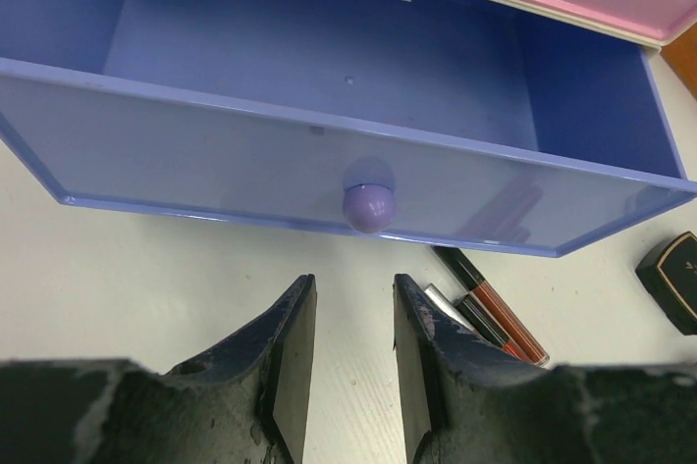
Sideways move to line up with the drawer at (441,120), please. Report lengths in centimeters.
4.2 right
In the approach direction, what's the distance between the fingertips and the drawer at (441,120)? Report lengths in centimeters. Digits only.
9.3
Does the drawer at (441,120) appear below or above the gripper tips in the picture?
above
